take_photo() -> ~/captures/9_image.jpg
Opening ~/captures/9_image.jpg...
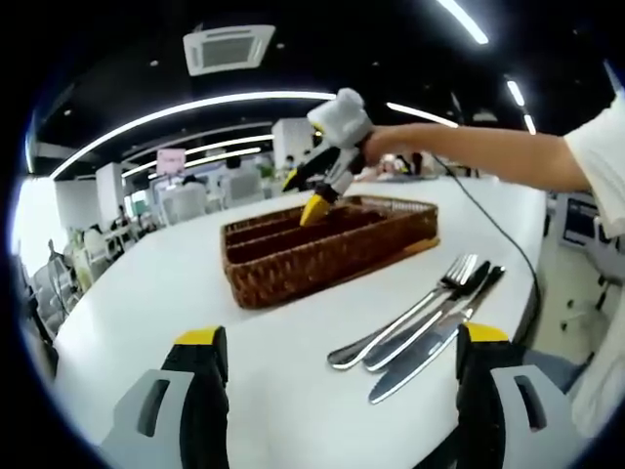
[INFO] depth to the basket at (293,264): 21.1 cm
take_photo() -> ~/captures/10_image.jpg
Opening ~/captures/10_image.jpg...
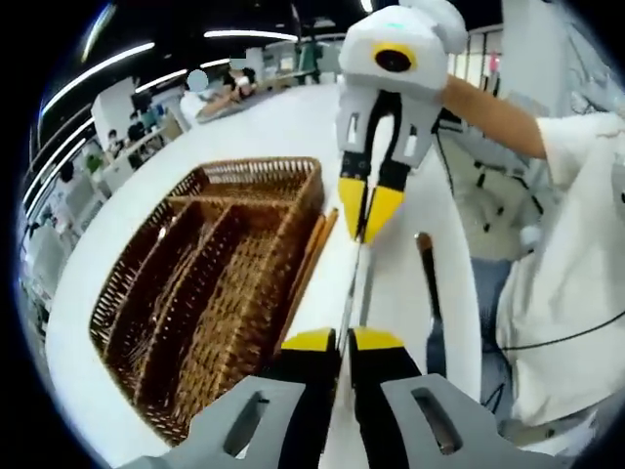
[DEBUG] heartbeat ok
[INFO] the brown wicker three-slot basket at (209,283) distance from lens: 19.0 cm
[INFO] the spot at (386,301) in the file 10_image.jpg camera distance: 18.3 cm
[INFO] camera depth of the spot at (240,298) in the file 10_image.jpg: 18.7 cm
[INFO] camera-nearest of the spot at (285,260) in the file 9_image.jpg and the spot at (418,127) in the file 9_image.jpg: the spot at (285,260) in the file 9_image.jpg
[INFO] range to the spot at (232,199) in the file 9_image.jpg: 223.4 cm
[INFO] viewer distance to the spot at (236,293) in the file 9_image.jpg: 19.7 cm
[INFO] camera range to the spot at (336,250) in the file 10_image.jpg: 22.6 cm
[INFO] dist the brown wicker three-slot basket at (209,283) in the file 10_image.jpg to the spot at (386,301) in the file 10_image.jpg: 18.2 cm
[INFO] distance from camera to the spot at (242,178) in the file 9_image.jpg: 221.5 cm
